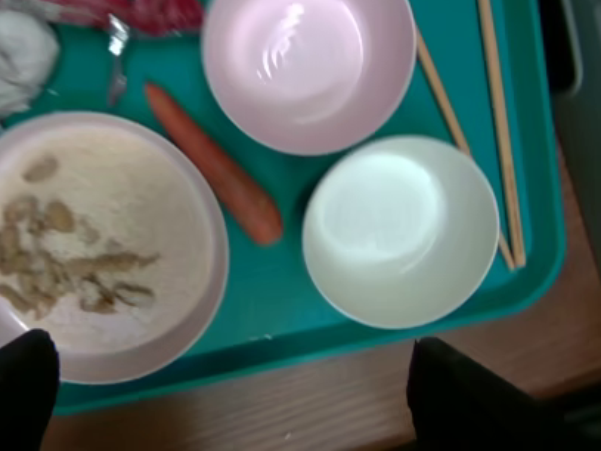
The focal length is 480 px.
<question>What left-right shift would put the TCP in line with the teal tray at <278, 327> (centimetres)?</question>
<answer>3.2 to the right</answer>
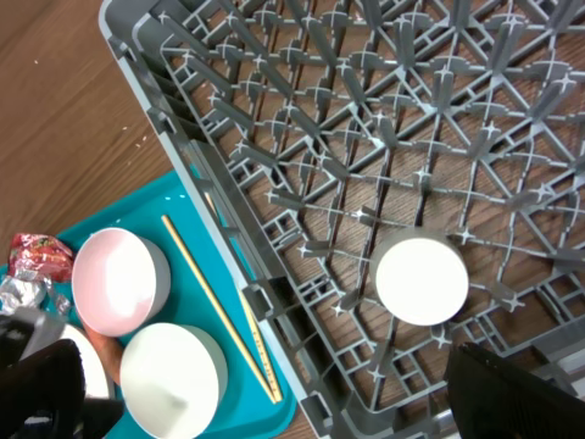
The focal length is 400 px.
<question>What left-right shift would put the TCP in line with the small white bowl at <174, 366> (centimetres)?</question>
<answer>9.6 to the left</answer>
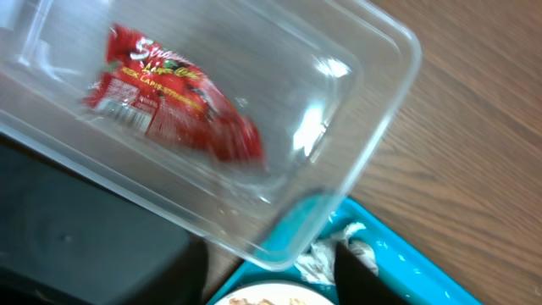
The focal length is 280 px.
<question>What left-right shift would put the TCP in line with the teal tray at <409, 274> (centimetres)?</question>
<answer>15.4 to the right</answer>
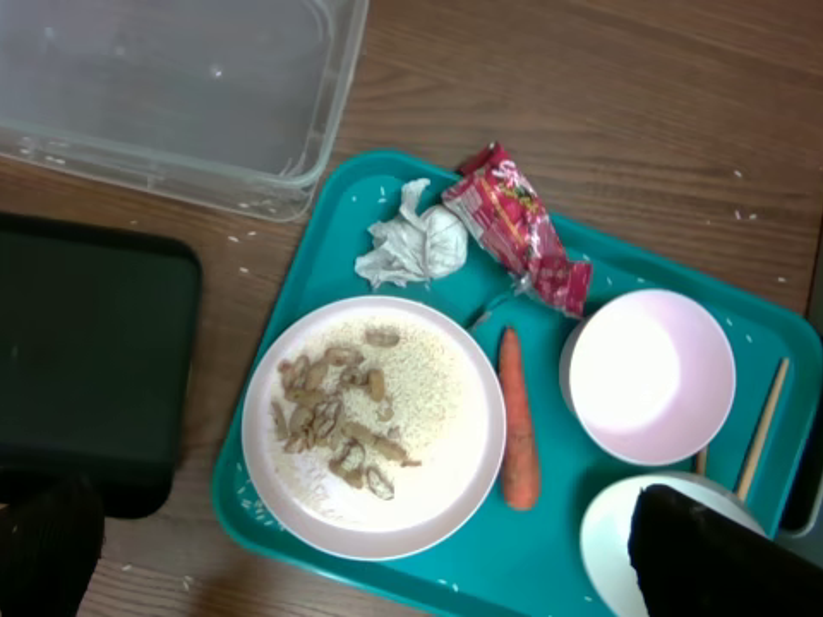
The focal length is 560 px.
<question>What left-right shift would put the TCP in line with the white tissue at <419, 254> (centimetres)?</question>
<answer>3.5 to the right</answer>
